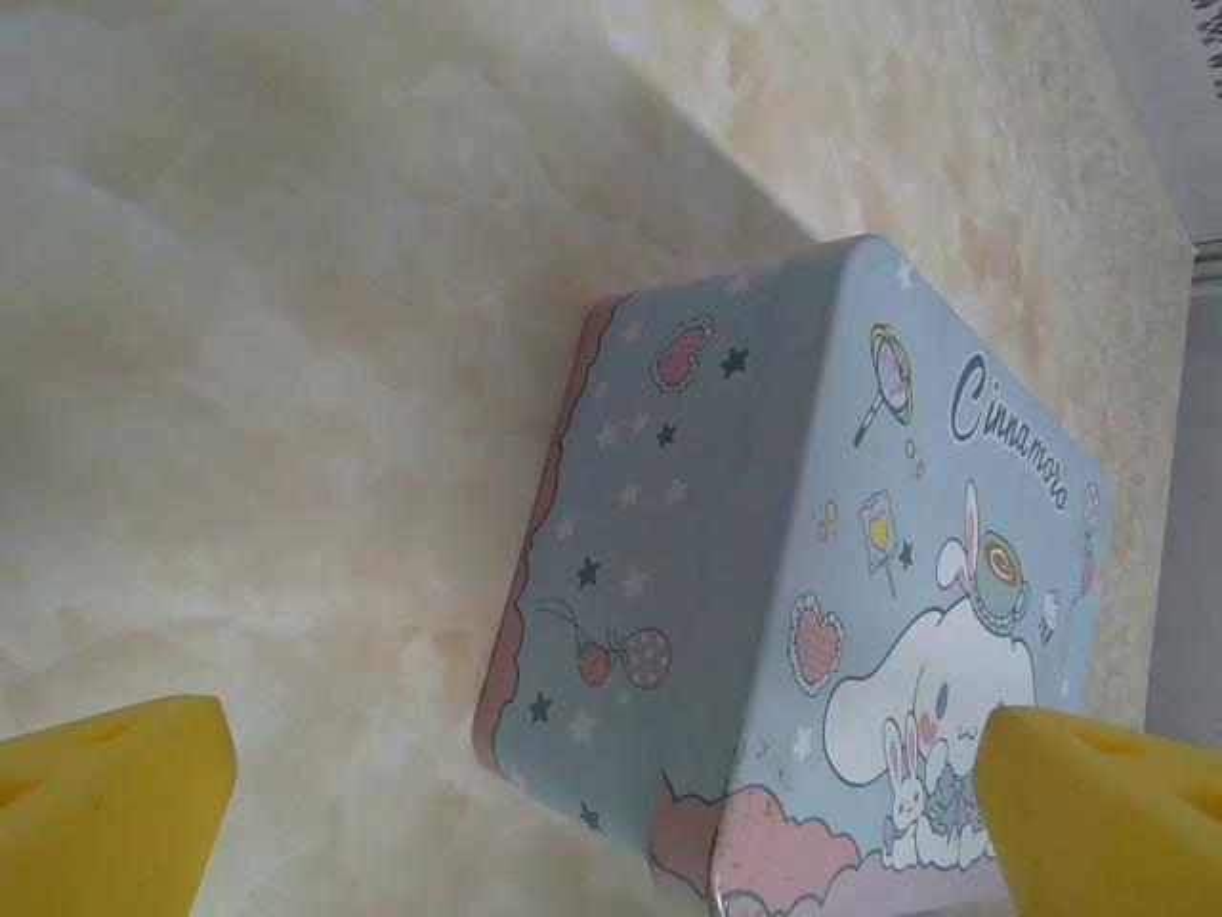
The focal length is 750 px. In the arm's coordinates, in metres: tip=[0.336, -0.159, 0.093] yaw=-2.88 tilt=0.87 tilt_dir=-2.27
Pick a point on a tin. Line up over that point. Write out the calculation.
Tin: at (764, 554)
Going straight down, the gripper lands at: (331, 632)
Offset right in the image ≈ 0.044 m
Offset up in the image ≈ 0.019 m
Image right, in the arm's axes = (cos(yaw), sin(yaw)) = (cos(-2.88), sin(-2.88)) = (-0.966, -0.259)
Image up, in the arm's axes = (-sin(yaw), cos(yaw)) = (0.259, -0.966)
Move = offset right * image right + offset up * image up = 0.044 * (-0.966, -0.259) + 0.019 * (0.259, -0.966) = (-0.038, -0.030) m
Target = tip + move = (0.336, -0.159) + (-0.038, -0.030) = (0.298, -0.189) m
Length of the move = sqrt((-0.038)^2 + (-0.030)^2) = 0.048 m
Lined up before moving (within 0.02 m)? 0.048 >= 0.02, so no
